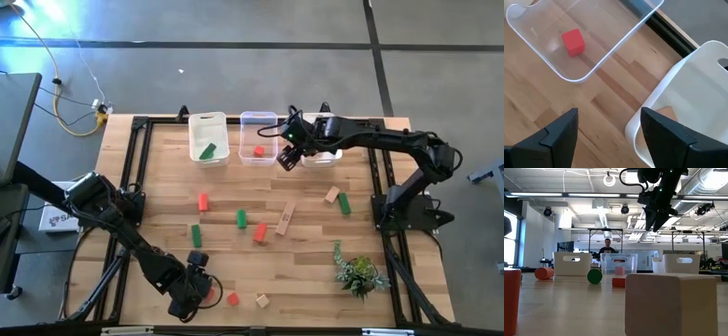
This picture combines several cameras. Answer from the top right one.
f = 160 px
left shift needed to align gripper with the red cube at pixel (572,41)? Yep
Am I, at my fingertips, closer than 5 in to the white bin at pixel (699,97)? Nope
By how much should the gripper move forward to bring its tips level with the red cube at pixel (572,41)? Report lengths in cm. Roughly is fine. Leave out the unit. 17
